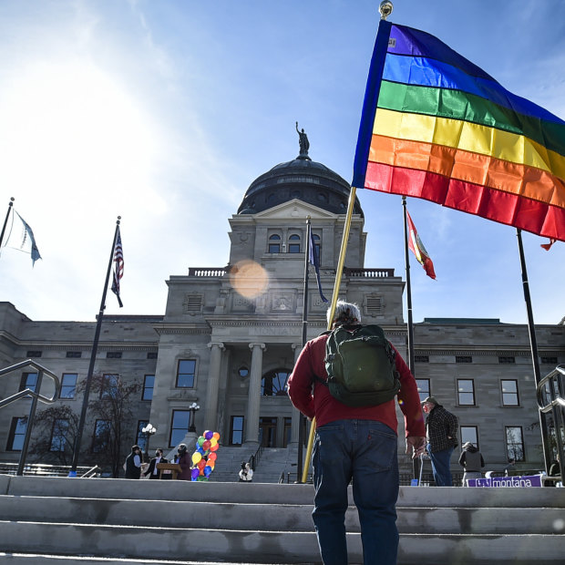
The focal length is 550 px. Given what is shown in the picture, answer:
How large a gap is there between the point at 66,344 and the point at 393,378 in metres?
42.8

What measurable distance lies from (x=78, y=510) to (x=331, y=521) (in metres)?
3.04

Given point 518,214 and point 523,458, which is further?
point 523,458

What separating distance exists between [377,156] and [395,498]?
520 cm

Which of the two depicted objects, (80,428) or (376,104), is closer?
(376,104)

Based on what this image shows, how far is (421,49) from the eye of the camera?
7785mm

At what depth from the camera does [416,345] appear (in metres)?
40.2

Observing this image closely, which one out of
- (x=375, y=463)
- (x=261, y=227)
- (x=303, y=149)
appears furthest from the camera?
(x=303, y=149)

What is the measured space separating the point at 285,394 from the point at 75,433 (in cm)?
1526

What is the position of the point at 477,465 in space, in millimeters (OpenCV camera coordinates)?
(4911, 4591, 13875)

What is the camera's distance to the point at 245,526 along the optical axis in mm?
5402

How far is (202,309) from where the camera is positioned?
131ft

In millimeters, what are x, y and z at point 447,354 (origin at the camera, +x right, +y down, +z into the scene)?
(11999, 5256, 40062)

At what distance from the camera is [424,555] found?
4.71 metres

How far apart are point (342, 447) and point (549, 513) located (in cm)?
287

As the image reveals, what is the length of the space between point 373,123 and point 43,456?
126ft

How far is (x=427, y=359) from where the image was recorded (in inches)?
1577

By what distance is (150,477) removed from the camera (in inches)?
675

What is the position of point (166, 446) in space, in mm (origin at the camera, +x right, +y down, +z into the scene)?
(-7443, 10479, 35375)

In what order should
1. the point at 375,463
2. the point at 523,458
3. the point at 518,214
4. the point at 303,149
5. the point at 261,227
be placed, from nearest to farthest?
the point at 375,463 < the point at 518,214 < the point at 523,458 < the point at 261,227 < the point at 303,149

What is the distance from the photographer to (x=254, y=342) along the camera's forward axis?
3647 cm

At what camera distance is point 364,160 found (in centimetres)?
763
